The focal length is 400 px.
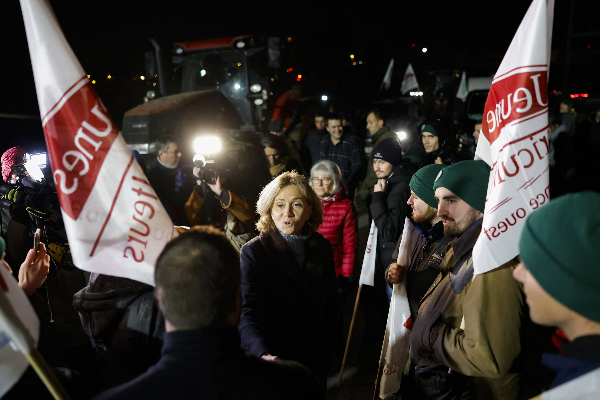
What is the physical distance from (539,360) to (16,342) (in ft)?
15.0

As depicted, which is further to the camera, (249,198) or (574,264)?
(249,198)

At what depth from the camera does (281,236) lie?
281 centimetres

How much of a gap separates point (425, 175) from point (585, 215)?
1.86 m

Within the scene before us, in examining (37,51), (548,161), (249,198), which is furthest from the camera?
(249,198)

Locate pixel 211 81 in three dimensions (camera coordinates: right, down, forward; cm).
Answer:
(-195, -260, 885)

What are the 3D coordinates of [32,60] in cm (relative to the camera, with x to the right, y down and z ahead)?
(-117, -61, 176)

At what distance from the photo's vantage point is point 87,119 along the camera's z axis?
184 centimetres

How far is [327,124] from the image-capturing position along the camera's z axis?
6992 mm

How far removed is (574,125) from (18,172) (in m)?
10.6

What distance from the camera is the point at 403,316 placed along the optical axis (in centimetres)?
279

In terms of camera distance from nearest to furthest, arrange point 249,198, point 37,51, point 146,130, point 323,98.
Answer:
point 37,51
point 249,198
point 146,130
point 323,98

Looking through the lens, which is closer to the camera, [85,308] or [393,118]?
[85,308]

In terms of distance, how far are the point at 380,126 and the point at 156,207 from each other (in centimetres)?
575

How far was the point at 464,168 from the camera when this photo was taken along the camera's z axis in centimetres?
255

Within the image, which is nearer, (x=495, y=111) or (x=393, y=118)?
(x=495, y=111)

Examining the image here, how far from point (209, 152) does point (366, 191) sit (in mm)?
2339

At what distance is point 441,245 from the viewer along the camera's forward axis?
9.16 ft

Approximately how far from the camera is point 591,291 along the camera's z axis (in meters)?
1.25

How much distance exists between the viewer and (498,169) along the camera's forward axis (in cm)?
219

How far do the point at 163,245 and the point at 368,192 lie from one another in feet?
14.0

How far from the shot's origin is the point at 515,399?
2.06m

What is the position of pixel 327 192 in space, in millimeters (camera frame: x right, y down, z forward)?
(287, -83, 4238)
